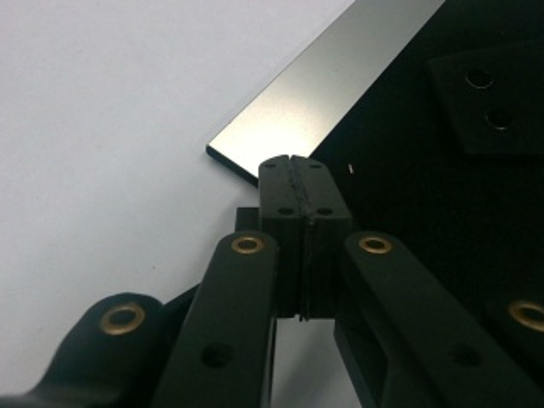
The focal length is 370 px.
(1) Is the spot at <106, 198> further back in the scene than the spot at <296, 184>? (Y/N)
Solution: Y
(2) Judging from the image, how far is the spot at <272, 63> from the spot at <340, 267>?
Solution: approximately 0.093 meters
(3) What distance separates the spot at <272, 63> from the camera?
Solution: approximately 0.139 meters
